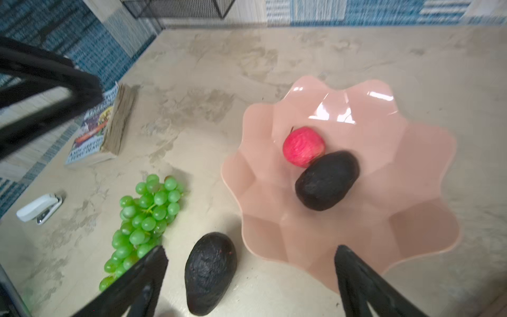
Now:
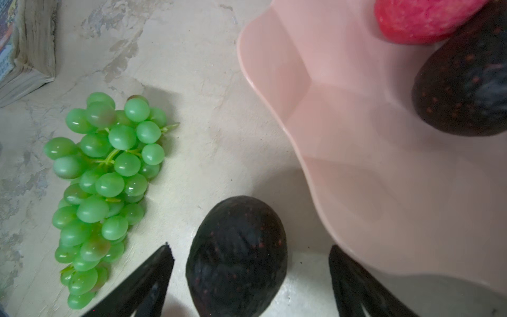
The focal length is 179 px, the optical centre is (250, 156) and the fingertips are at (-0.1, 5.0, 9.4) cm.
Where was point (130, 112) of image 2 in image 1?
[167, 185]
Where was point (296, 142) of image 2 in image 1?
[241, 207]
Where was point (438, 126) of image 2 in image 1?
[302, 204]
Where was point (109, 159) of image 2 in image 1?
[149, 209]
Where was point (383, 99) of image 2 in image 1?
[291, 189]
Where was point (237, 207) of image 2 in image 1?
[213, 236]
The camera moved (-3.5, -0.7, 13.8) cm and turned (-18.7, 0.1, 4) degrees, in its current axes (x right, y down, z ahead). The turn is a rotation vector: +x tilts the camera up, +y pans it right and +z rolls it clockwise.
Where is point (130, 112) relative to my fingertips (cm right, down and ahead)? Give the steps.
In image 1: (167, 185)
Lens distortion: small
Without the rotation = (167, 185) rotated by (18.7, -0.1, -4) degrees = (167, 132)
Shift in x = 167 - 130 = 37 px
Pixels from centre = 167 - 250 = -83 px
Depth = (focal length · move right - pixels from centre · move ahead) / shift = (179 · (-3.5) - (-83) · 13.8) / 37 = (-626.5 - (-1145.4)) / 37 = 518.9 / 37 = 14.0 cm
Right of the camera ≈ -9.5 cm
Down from the camera ≈ -3.3 cm
Offset = (right, down, depth) - fingertips = (-9.5, -3.3, 14.0) - (-0.1, 5.0, 9.4) = (-9.4, -8.3, 4.6) cm
Would the fingertips close on that exact spot? no
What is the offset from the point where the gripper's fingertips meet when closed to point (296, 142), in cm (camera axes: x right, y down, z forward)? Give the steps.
In image 1: (241, 207)
Lens distortion: small
Without the rotation = (241, 207) rotated by (18.7, -0.1, -4) degrees = (242, 148)
Shift in x = 242 - 296 = -54 px
Pixels from centre = 242 - 250 = -8 px
Depth = (focal length · move right - pixels from centre · move ahead) / shift = (179 · (-3.5) - (-8) · 13.8) / (-54) = (-626.5 - (-110.4)) / (-54) = -516.1 / (-54) = 9.6 cm
Right of the camera = (x - centre x) · depth / focal length = (296 - 250) · 9.6 / 179 = 2.5 cm
Down from the camera = (y - centre y) · depth / focal length = (142 - 156) · 9.6 / 179 = -0.8 cm
Offset = (right, down, depth) - fingertips = (2.5, -0.8, 9.6) - (-0.1, 5.0, 9.4) = (2.6, -5.8, 0.2) cm
Would the fingertips close on that exact spot? no
